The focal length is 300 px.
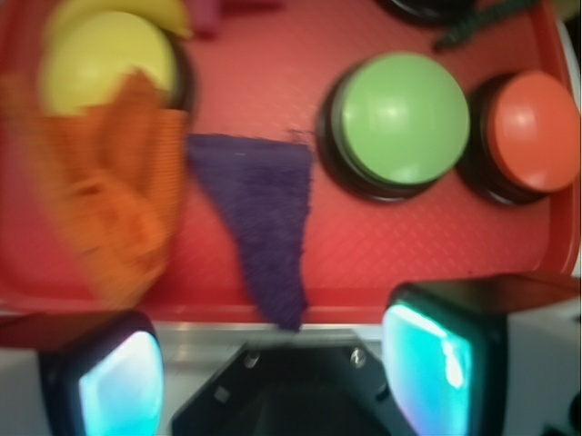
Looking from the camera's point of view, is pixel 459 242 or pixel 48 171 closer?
pixel 48 171

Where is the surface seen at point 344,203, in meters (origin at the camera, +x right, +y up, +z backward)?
(0.043, 0.012, -0.189)

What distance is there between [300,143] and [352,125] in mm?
38

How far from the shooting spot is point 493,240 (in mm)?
194

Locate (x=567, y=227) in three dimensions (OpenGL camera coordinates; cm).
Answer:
(20.3, -0.4, -18.9)

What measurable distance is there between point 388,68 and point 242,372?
0.18 metres

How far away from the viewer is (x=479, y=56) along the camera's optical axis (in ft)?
0.63

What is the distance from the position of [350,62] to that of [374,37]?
2.4cm

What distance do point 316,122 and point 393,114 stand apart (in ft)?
0.16

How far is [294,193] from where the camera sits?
17.1 centimetres

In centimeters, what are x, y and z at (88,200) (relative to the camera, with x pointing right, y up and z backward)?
(-7.1, 0.8, -11.1)

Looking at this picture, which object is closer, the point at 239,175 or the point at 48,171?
the point at 48,171

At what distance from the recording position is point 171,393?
18.2 centimetres

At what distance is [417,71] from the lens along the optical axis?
154 millimetres

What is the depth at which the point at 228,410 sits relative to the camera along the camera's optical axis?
6.36 inches

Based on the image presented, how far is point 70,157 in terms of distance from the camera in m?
0.11

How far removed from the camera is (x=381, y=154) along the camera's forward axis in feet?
0.51

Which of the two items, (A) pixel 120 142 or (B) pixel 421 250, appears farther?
(B) pixel 421 250

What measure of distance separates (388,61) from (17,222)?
24.1 centimetres

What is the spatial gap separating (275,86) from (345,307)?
0.14m

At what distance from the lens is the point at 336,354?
0.553 ft
